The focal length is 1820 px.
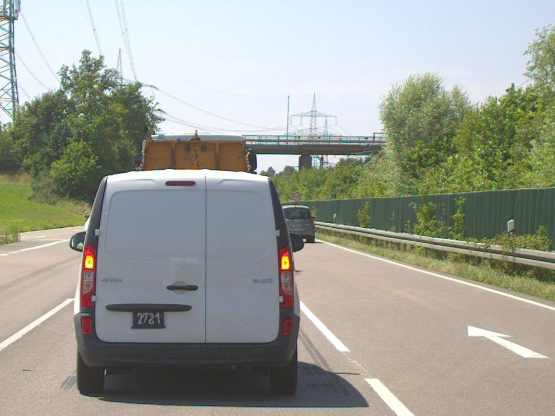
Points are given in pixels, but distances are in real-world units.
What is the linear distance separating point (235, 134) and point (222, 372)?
28795 mm

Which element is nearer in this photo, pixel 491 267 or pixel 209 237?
pixel 209 237

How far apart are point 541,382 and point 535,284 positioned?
18.0m

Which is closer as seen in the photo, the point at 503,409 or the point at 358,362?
the point at 503,409

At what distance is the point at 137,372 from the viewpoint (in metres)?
14.2

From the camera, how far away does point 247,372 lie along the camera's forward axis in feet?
45.0

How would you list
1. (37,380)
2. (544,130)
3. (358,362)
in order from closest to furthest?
(37,380) < (358,362) < (544,130)

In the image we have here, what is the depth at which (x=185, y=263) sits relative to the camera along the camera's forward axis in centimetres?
1367

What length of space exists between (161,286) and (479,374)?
13.3 feet

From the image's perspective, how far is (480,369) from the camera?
17.2m

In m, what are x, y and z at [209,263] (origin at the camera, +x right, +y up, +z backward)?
(-0.51, -0.41, -13.67)

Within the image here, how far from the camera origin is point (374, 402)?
14001 mm

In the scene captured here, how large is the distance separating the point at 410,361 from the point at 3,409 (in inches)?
219

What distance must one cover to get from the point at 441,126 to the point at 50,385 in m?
64.3

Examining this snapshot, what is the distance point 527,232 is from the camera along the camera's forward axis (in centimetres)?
3803

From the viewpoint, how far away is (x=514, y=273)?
3817 cm

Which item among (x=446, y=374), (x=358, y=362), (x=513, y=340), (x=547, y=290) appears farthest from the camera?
(x=547, y=290)

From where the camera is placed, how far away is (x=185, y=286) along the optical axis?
1367 centimetres

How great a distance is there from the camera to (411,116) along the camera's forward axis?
3159 inches

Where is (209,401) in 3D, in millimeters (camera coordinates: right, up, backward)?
(-523, -1480, -13946)

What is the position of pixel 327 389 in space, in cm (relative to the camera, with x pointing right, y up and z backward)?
(42, -151, -1516)

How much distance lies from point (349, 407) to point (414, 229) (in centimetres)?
4901
